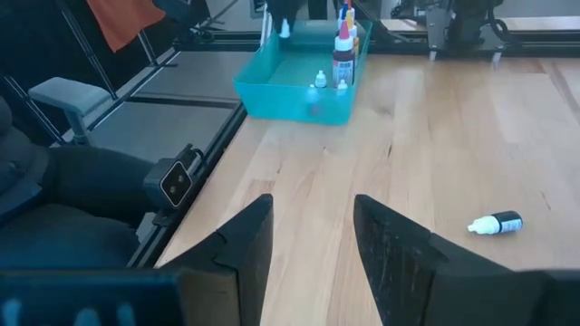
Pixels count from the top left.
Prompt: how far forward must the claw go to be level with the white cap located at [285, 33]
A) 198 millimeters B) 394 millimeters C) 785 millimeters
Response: B) 394 millimeters

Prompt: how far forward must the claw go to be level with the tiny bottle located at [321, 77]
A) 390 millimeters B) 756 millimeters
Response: A) 390 millimeters

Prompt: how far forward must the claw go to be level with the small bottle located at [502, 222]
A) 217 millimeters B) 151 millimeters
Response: B) 151 millimeters

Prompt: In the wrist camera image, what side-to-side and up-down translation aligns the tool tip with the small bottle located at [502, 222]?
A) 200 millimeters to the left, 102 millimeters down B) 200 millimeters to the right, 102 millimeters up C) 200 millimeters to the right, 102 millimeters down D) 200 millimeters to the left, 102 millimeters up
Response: C) 200 millimeters to the right, 102 millimeters down

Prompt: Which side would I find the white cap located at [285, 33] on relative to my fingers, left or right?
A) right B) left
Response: B) left

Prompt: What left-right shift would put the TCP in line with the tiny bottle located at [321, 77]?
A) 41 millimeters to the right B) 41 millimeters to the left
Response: A) 41 millimeters to the right

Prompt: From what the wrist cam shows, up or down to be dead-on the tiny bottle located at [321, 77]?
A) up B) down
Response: A) up

